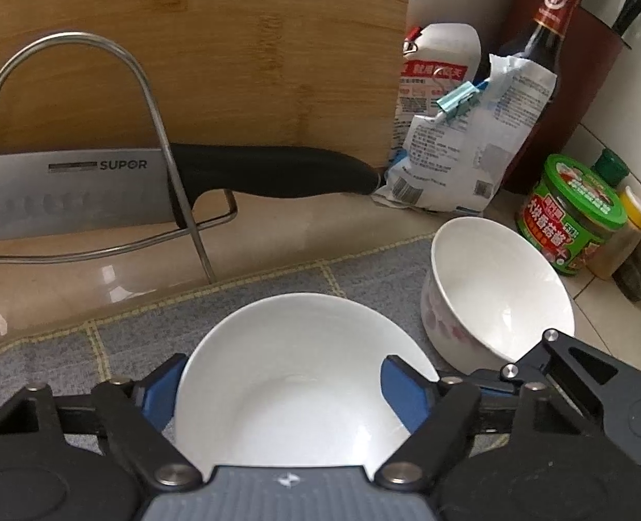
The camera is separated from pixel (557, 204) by 11.8 inches.
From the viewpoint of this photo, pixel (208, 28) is 6.0 inches away.
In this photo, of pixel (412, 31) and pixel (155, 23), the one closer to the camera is pixel (155, 23).
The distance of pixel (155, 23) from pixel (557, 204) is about 13.2 inches.
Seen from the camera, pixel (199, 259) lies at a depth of 8.9 inches.
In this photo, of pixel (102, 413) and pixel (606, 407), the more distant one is pixel (606, 407).
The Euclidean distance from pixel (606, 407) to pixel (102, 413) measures 6.5 inches.
